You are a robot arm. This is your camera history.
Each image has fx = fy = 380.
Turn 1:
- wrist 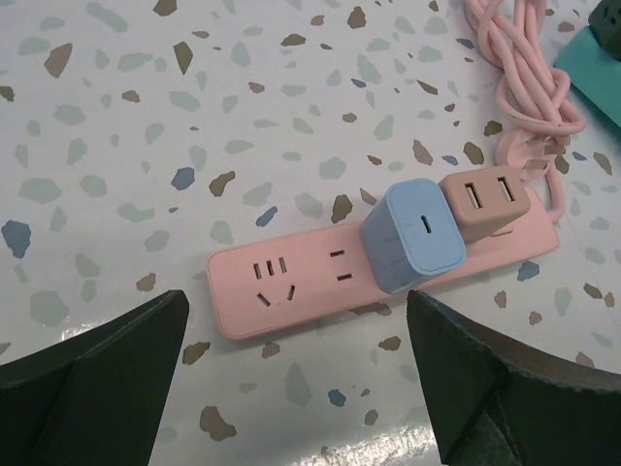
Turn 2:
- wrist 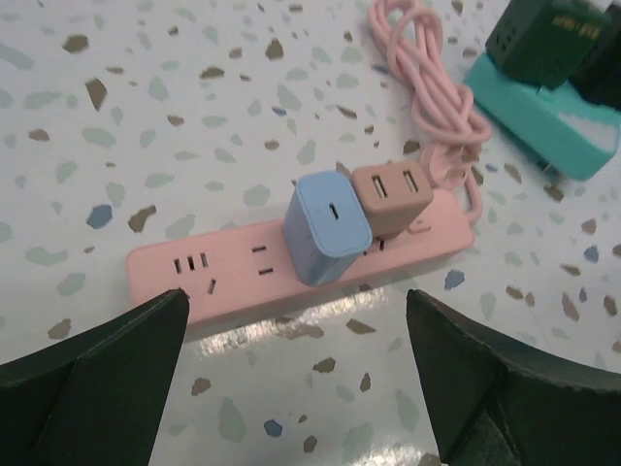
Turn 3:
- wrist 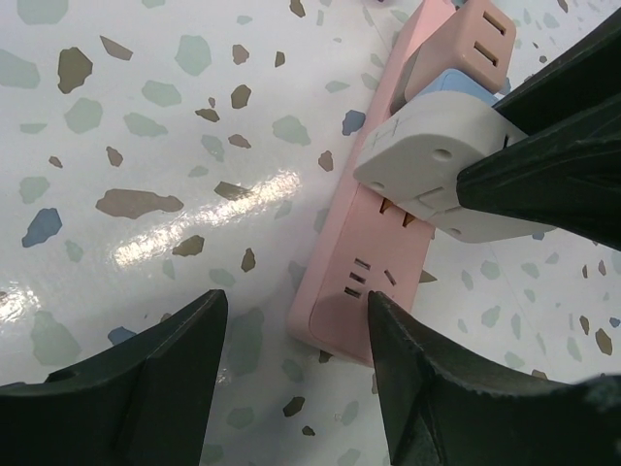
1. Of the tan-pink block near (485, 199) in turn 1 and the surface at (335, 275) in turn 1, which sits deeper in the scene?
surface at (335, 275) in turn 1
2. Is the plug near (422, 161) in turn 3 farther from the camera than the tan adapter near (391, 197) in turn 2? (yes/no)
No
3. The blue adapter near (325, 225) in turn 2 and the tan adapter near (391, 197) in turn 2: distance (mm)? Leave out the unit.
36
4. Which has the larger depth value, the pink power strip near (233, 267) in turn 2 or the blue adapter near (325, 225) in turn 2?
pink power strip
